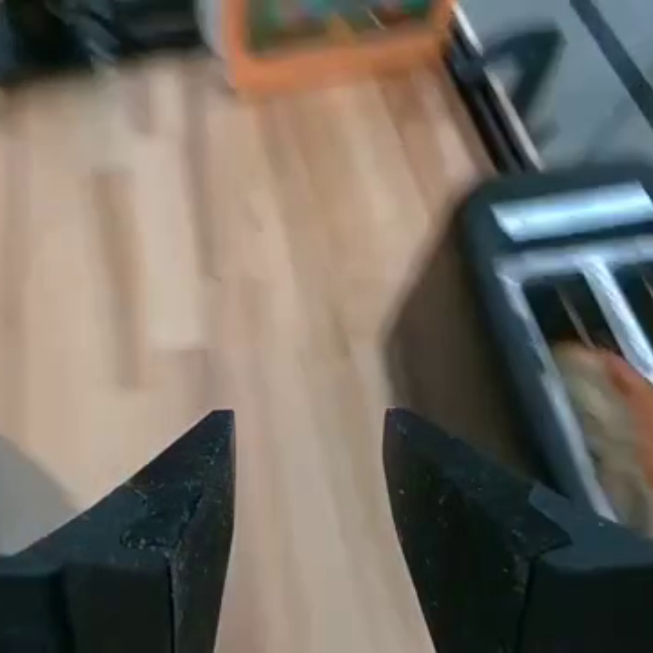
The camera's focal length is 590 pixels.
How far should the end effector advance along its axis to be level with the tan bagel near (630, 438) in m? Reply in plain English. Around 0.09 m to go.
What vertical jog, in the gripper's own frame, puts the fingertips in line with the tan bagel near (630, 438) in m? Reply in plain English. Go 0.05 m down.
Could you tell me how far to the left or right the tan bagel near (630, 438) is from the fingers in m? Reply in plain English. Estimate: 0.12 m right.
